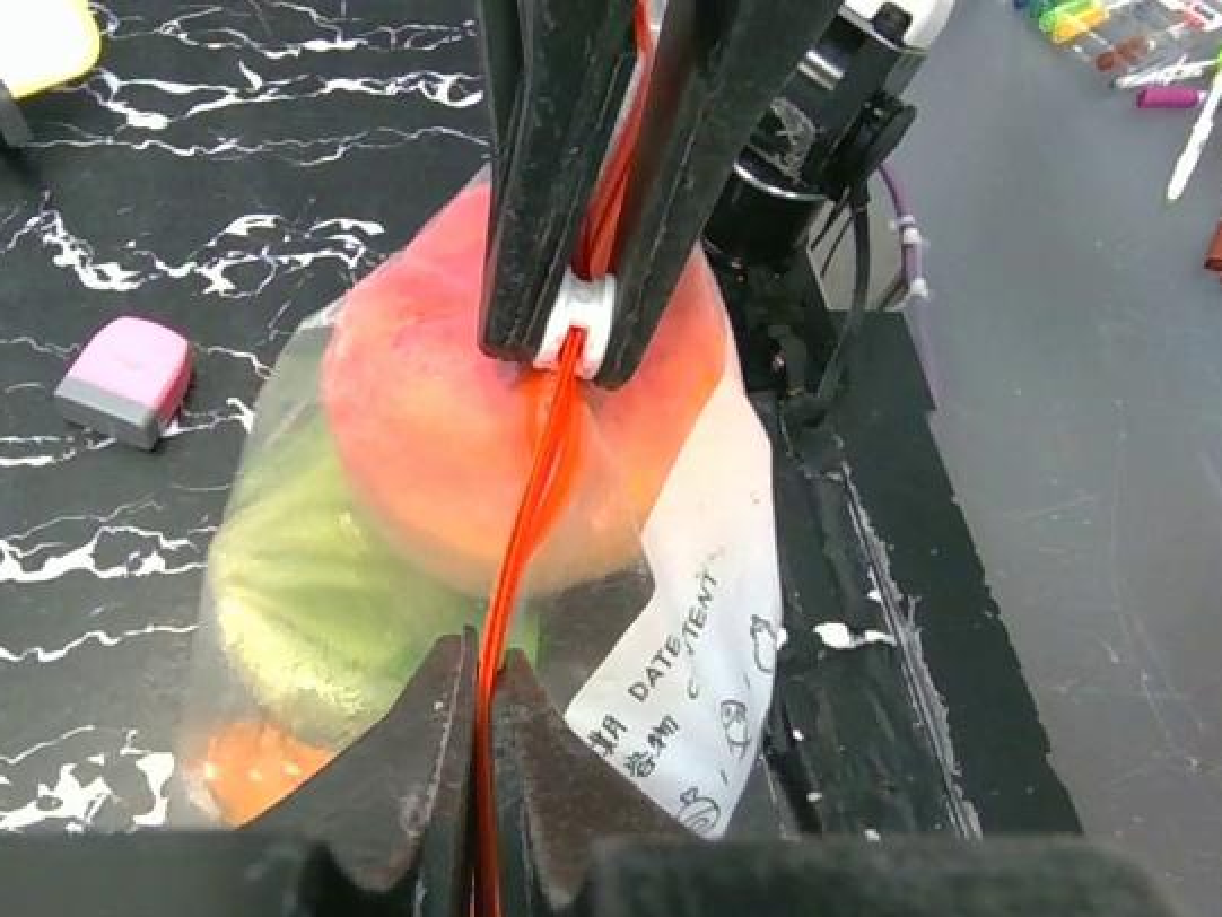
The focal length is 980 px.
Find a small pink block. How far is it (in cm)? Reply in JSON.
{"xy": [125, 385], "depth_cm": 41.7}
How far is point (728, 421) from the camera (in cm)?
17.0
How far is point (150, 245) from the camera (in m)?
0.477
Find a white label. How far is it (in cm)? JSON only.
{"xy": [665, 712], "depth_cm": 16.2}
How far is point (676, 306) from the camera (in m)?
0.163
